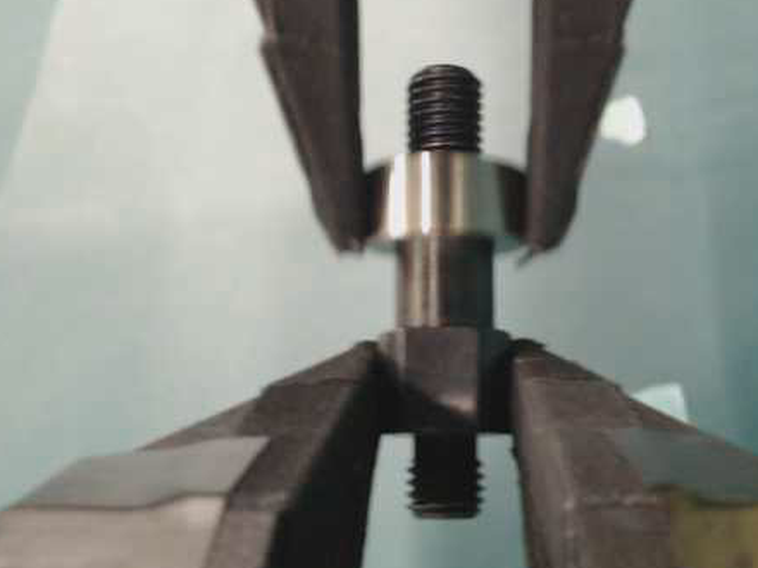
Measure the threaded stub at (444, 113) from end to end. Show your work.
True size ≈ 1.2 cm
Edges: (444, 64), (444, 148)
Apparent size = 148 − 64 = 84 px
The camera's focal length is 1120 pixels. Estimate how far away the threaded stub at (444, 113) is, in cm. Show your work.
Distance = focal length × true size / apparent size = 1120 × 1.2 / 84 = 16.0 cm
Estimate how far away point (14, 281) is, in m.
0.285
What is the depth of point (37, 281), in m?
0.284
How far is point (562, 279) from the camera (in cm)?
26.5
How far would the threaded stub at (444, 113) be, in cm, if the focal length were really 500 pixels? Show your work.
Distance = focal length × true size / apparent size = 500 × 1.2 / 84 = 7.1 cm
